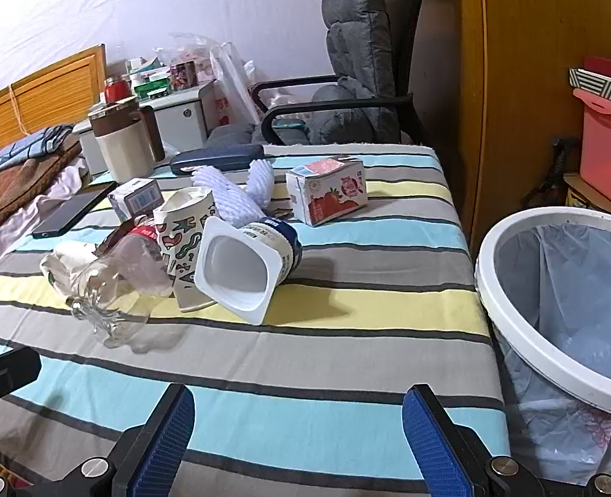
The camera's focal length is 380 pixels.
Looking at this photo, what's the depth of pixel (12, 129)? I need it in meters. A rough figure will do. That's 1.21 m.
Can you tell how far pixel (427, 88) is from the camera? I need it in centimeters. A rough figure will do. Close to 87 cm.
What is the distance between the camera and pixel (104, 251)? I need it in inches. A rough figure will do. I'd say 12 in.
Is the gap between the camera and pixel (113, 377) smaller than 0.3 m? yes
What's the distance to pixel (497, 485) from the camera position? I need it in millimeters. Its depth is about 64 mm.
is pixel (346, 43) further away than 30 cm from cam yes
